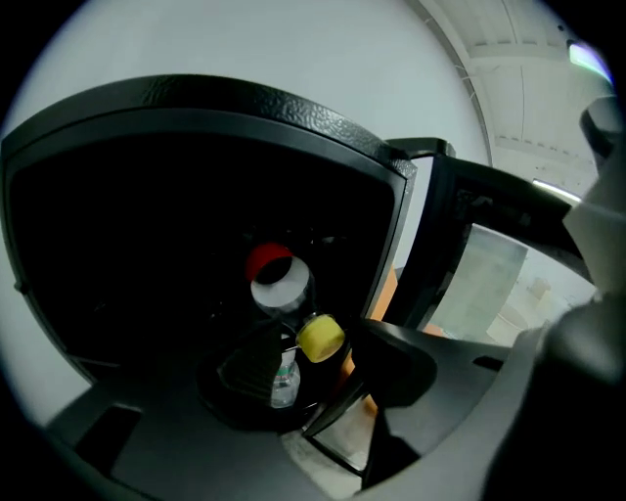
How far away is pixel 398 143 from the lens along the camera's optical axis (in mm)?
105

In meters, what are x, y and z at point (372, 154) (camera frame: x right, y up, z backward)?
(0.044, 0.073, -0.099)

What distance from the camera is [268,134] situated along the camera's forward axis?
0.064 metres

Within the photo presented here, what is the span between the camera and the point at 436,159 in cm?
8.5

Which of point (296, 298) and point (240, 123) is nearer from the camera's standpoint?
point (240, 123)

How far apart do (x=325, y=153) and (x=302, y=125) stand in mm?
21

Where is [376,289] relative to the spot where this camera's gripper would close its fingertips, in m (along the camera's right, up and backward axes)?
(0.059, 0.009, -0.043)

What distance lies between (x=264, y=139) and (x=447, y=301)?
20.6cm

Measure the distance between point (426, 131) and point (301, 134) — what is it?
1021mm

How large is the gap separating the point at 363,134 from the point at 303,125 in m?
0.047

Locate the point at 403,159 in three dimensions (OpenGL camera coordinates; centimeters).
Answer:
(8.0, 8.3, -11.1)

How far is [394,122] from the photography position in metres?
0.477

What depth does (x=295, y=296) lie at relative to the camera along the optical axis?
11.2cm

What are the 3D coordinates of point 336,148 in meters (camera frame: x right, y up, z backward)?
(0.014, 0.066, -0.085)

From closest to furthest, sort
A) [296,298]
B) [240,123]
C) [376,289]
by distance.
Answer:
1. [240,123]
2. [296,298]
3. [376,289]

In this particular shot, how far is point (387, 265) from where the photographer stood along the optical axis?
5.69 inches

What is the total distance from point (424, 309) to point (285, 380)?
0.214m

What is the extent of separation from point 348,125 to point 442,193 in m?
0.086

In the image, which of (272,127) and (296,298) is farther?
(296,298)

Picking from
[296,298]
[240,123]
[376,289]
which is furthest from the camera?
[376,289]

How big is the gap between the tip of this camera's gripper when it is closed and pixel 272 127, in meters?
0.130

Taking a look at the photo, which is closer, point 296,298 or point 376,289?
point 296,298

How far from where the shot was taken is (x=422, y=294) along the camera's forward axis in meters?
0.110

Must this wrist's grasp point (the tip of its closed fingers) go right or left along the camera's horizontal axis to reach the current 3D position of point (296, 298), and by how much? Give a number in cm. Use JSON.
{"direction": "left", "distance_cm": 2.3}

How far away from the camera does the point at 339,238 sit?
16.4 cm

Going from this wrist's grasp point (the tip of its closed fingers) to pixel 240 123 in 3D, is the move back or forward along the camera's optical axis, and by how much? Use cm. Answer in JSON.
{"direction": "back", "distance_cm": 5.5}

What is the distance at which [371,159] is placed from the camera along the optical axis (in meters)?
0.100
